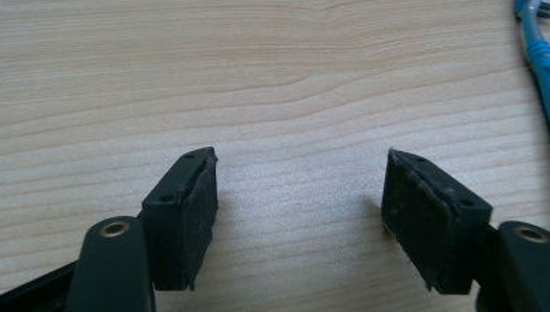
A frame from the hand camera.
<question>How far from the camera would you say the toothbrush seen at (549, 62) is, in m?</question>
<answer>Looks like 0.132m.</answer>
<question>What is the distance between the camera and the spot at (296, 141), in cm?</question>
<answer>It's roughly 12.1cm from the lens.</answer>
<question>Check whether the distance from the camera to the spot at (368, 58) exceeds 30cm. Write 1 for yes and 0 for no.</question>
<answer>0</answer>
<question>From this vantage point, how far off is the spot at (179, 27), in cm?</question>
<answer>Approximately 15.5cm.</answer>
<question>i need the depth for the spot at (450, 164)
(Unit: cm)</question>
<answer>That's 11.7cm.</answer>
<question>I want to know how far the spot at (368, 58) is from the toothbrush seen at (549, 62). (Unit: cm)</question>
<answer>~7.4cm</answer>
